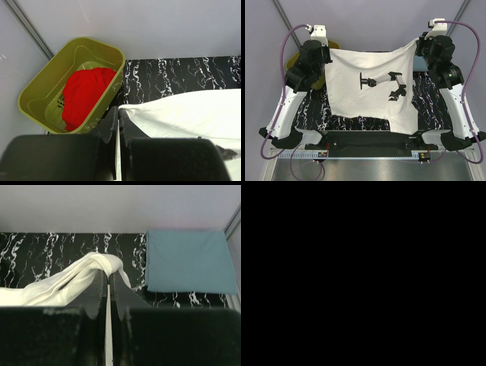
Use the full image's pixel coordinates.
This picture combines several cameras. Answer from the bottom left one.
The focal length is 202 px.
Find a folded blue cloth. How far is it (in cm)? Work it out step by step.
Pixel: (185, 261)
Endpoints: (146, 260), (233, 263)
Apparent size = √((233 − 146)² + (263 − 260)²) = 87 px
True size ≈ 25.6 cm
Depth = focal length × true size / apparent size = 202 × 25.6 / 87 = 59.4 cm
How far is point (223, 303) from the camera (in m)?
0.604
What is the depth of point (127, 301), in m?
0.085
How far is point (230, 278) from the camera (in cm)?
57.2
